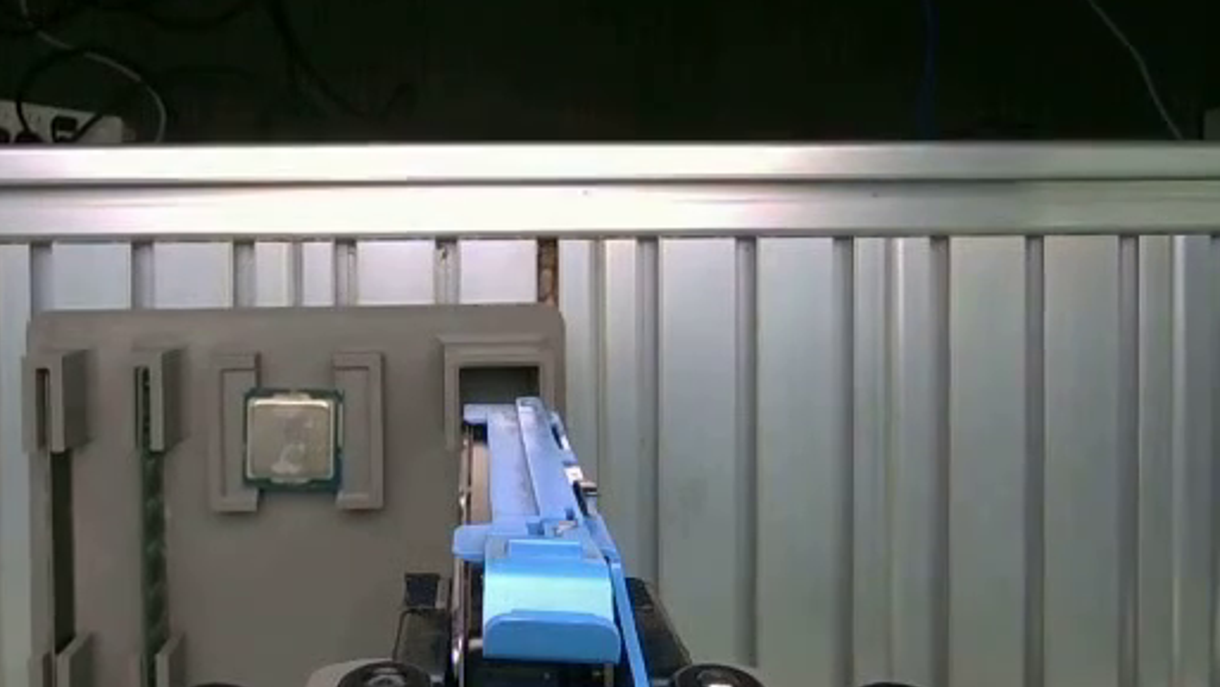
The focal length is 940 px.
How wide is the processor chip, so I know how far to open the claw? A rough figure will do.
4cm.
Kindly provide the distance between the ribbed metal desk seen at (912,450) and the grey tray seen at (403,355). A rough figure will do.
21cm.
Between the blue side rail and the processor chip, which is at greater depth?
The processor chip.
